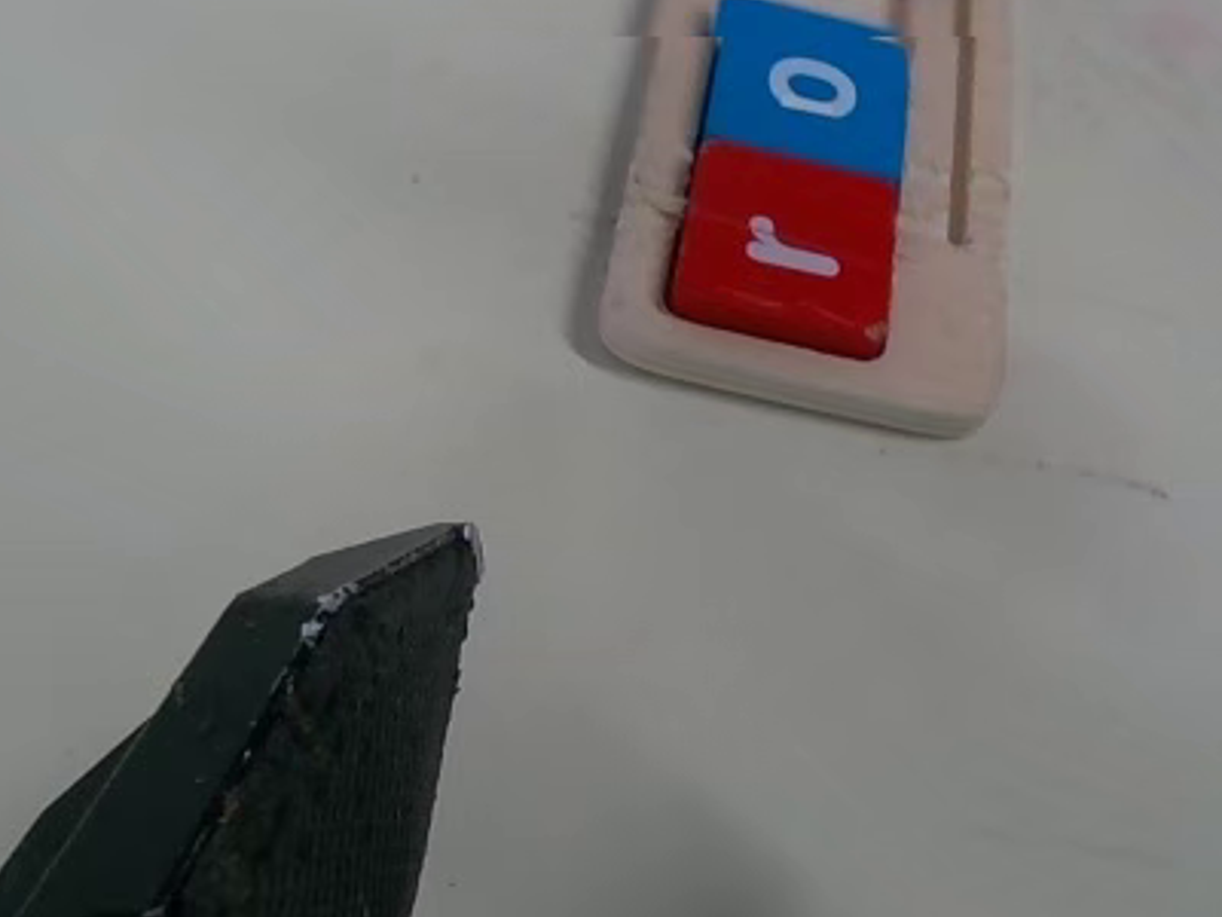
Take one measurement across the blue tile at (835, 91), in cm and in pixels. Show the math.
Physical size ≈ 3.1 cm
Edge pixels: (715, 66), (906, 106)
Apparent size = √((906 − 715)² + (106 − 66)²) = 195 px
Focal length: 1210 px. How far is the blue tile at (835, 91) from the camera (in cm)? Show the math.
Depth = focal length × physical size ÷ apparent size = 1210 × 3.1 ÷ 195 = 19.2 cm
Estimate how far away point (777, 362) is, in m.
0.167
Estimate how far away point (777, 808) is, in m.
0.136
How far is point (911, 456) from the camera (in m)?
0.166
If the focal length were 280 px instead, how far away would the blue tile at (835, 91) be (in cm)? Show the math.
Depth = focal length × physical size ÷ apparent size = 280 × 3.1 ÷ 195 = 4.5 cm
